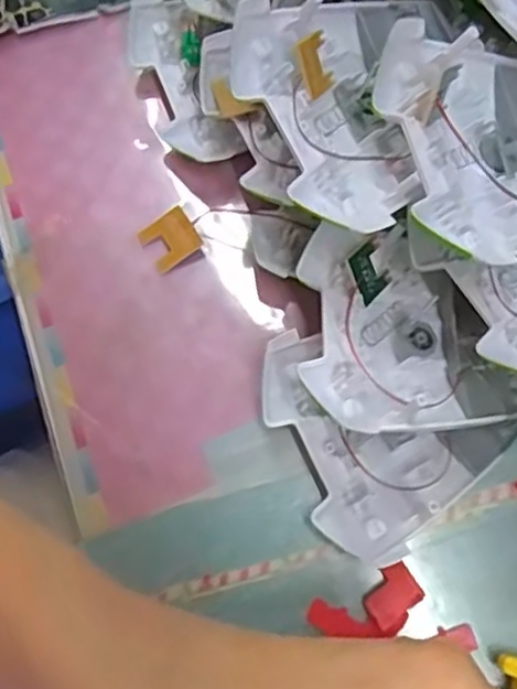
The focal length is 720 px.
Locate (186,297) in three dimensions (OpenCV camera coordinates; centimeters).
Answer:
(-3.4, -2.4, 36.0)

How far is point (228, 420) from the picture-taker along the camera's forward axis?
1.131 ft

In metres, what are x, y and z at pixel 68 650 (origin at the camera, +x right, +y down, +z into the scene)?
(-0.041, 0.067, 0.178)

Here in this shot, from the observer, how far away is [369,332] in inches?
12.26

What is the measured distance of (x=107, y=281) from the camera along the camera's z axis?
0.360 m

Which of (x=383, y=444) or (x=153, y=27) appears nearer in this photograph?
(x=383, y=444)

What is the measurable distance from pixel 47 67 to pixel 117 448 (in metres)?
0.204

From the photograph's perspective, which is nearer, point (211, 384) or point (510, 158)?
point (510, 158)

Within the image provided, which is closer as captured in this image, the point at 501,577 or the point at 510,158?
the point at 510,158

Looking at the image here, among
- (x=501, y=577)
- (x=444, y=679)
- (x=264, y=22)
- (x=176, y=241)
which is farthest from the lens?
(x=176, y=241)

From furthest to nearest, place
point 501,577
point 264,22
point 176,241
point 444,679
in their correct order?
1. point 176,241
2. point 501,577
3. point 264,22
4. point 444,679

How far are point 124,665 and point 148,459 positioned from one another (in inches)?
6.74

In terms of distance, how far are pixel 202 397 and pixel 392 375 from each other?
93 millimetres

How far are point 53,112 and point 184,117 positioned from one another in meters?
0.071

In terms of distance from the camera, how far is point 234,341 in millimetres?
354

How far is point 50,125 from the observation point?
0.377m

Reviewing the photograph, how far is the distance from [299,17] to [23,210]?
6.85 inches

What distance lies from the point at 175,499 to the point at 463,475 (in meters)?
0.127

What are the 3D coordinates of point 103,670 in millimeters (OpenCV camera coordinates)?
(-33, 70, 174)

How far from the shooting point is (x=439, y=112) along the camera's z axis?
0.882 ft

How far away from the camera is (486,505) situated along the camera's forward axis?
12.94 inches

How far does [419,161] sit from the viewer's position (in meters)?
0.265

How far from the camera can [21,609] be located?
0.609 ft
